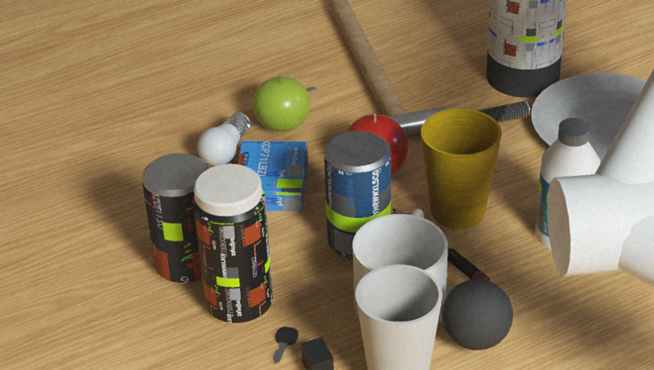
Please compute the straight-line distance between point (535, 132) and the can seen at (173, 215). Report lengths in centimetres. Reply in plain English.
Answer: ~46cm
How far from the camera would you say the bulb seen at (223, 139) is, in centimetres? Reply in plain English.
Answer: About 148cm.
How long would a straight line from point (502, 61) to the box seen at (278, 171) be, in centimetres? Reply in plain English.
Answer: Approximately 31cm.
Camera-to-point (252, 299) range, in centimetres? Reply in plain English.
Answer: Its depth is about 129cm.
